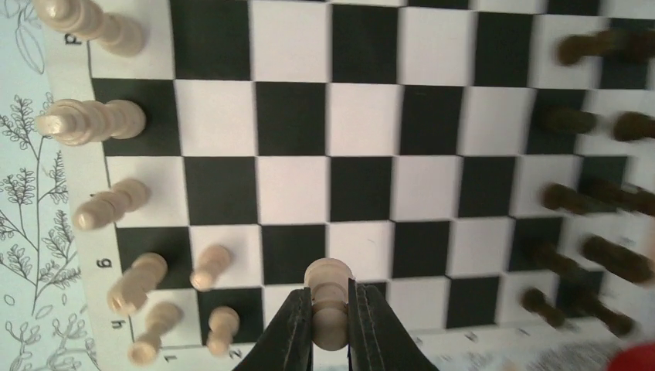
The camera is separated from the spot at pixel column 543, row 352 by 0.226 metres.
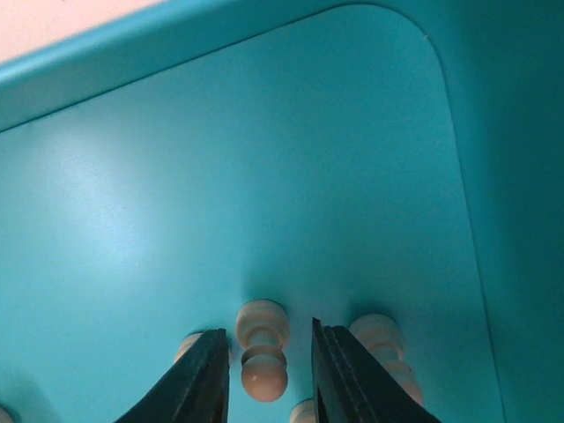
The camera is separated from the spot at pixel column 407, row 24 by 0.087 metres.
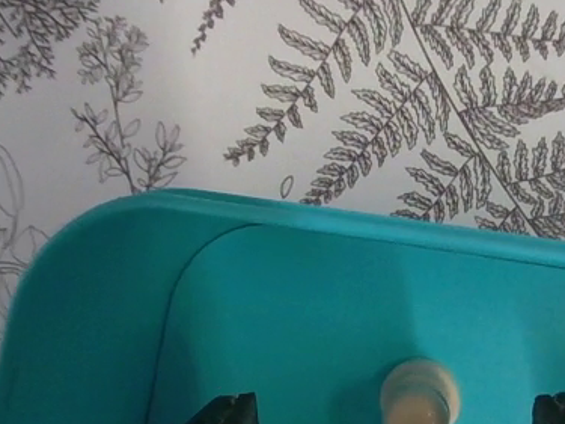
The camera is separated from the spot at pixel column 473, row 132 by 0.141 metres.
